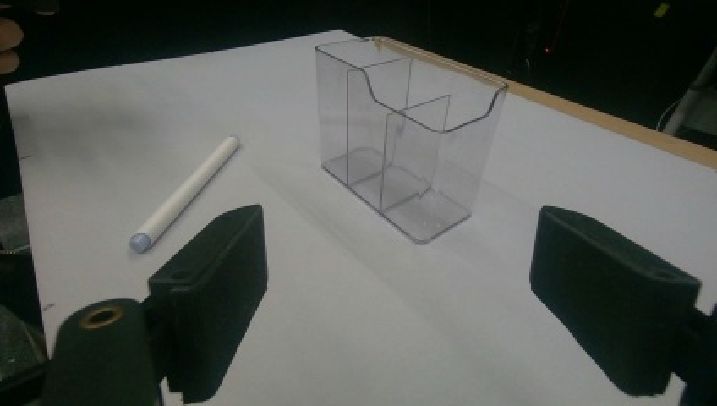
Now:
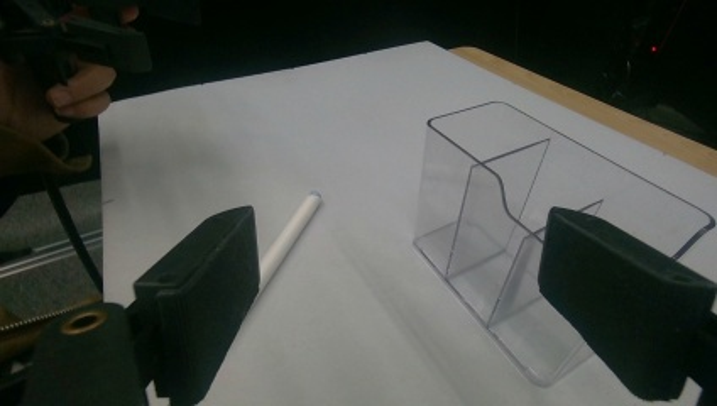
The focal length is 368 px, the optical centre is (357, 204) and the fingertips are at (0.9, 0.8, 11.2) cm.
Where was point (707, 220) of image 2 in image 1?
[503, 85]
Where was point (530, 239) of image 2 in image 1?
[394, 116]
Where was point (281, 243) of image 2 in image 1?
[201, 171]
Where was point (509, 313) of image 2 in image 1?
[398, 202]
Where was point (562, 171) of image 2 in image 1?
[423, 80]
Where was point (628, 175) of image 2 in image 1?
[463, 77]
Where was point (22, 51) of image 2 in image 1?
out of view
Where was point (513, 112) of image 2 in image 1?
[386, 40]
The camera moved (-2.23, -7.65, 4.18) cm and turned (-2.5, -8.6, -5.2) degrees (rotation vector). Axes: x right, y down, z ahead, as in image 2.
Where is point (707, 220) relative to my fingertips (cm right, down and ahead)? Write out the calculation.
In image 1: (503, 85)
Lens distortion: small
With the camera's turn undone = (503, 85) rotated by (2.5, 8.6, 5.2) degrees = (587, 75)
Parallax in y = 75 - 220 = -145 px
Pixels from centre = 75 - 204 = -129 px
Depth = (focal length * move down - pixels from centre * move ahead) / parallax = (368 * (-7.65) - (-129) * 4.18) / (-145) = (-2815.2 - (-539.22)) / (-145) = -2275.98 / (-145) = 15.7 cm
Right of the camera ≈ 15.1 cm
Down from the camera ≈ 0.7 cm
From the fingertips = (right, down, depth) - fingertips = (15.1, 0.7, 15.7) - (0.9, 0.8, 11.2) = (14.2, -0.1, 4.5) cm
Between the fingers? no
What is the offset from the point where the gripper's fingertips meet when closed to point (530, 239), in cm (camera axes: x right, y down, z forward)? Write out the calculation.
In image 1: (394, 116)
Lens distortion: small
With the camera's turn undone = (394, 116) rotated by (2.5, 8.6, 5.2) degrees = (461, 102)
Parallax in y = 102 - 239 = -137 px
Pixels from centre = 102 - 204 = -102 px
Depth = (focal length * move down - pixels from centre * move ahead) / parallax = (368 * (-7.65) - (-102) * 4.18) / (-137) = (-2815.2 - (-426.36)) / (-137) = -2388.84 / (-137) = 17.4 cm
Right of the camera = (x - centre x) * depth / focal length = (530 - 357) * 17.4 / 368 = 8.2 cm
Down from the camera = (y - centre y) * depth / focal length = (239 - 204) * 17.4 / 368 = 1.7 cm
From the fingertips = (right, down, depth) - fingertips = (8.2, 1.7, 17.4) - (0.9, 0.8, 11.2) = (7.3, 0.9, 6.2) cm
Between the fingers? no
